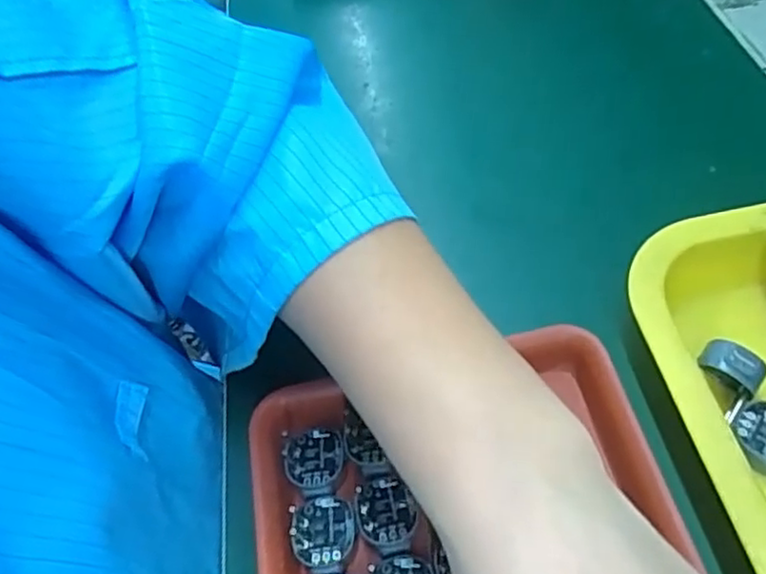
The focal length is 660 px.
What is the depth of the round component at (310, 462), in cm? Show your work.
Opposite edges: (313, 428), (313, 496)
Physical size ≈ 2.9 cm
Apparent size = 496 - 428 = 68 px
Depth = focal length * physical size / apparent size = 660 * 2.9 / 68 = 28.1 cm
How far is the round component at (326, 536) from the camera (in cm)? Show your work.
Opposite edges: (321, 496), (321, 573)
Physical size ≈ 3.2 cm
Apparent size = 573 - 496 = 77 px
Depth = focal length * physical size / apparent size = 660 * 3.2 / 77 = 27.4 cm
